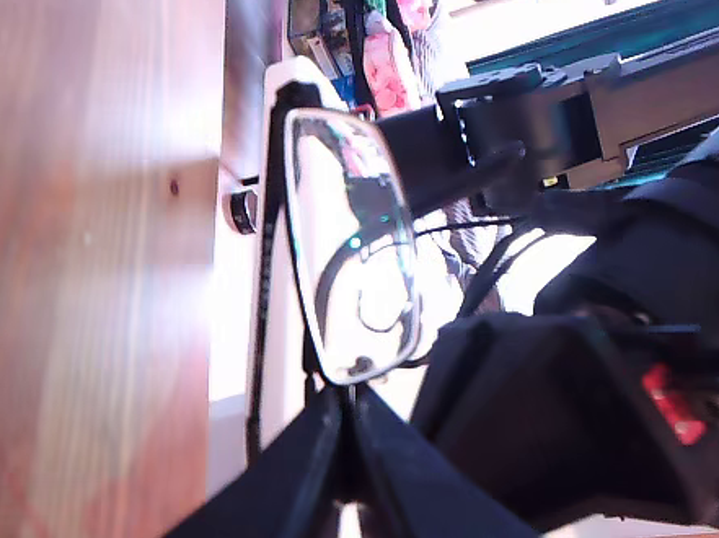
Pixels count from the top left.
Looking at this photo, what's the depth of the reddish-brown wooden table at x=0, y=173? Measure in inches. 7.6
Looking at this photo, what's the depth of point x=172, y=139? Measure in inches. 11.2
Looking at this photo, what's the depth of point x=520, y=398? Measure in inches. 7.3
